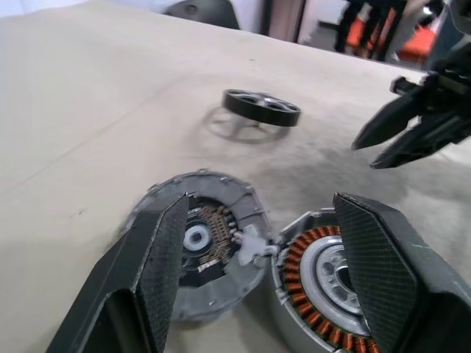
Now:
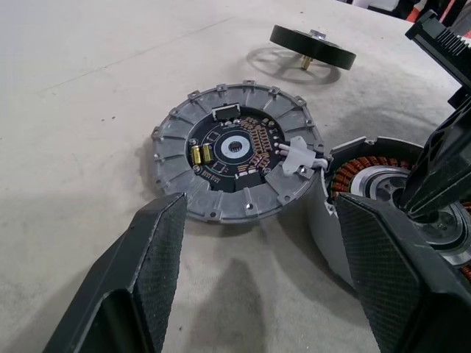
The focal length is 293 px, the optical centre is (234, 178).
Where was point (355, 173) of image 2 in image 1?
[304, 249]
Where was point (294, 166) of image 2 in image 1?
[248, 256]
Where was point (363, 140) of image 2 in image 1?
[309, 215]
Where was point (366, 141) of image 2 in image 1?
[312, 214]
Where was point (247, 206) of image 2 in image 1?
[210, 303]
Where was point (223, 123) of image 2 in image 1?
hidden
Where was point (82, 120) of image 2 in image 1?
[50, 221]
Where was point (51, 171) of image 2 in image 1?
[25, 286]
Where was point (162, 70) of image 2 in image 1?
[123, 150]
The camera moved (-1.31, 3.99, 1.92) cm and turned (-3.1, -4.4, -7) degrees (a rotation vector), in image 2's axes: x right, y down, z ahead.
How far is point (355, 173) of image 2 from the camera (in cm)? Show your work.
In image 1: (304, 249)
Lens distortion: small
Without the rotation = (304, 249) rotated by (3.1, 4.4, 7) degrees = (319, 243)
Shift in y = 243 − 173 = 70 px
Pixels from centre = 243 − 178 = 65 px
Depth = (focal length × move down − pixels from centre × move ahead) ÷ shift = (293 × 3.99 − 65 × 1.92) ÷ 70 = (1169.07 − 124.8) ÷ 70 = 1044.27 ÷ 70 = 14.9 cm
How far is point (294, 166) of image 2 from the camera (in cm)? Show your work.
In image 1: (248, 256)
Lens distortion: small
Without the rotation = (248, 256) rotated by (3.1, 4.4, 7) degrees = (262, 242)
Shift in y = 242 − 166 = 76 px
Pixels from centre = 242 − 178 = 64 px
Depth = (focal length × move down − pixels from centre × move ahead) ÷ shift = (293 × 3.99 − 64 × 1.92) ÷ 76 = (1169.07 − 122.88) ÷ 76 = 1046.19 ÷ 76 = 13.8 cm
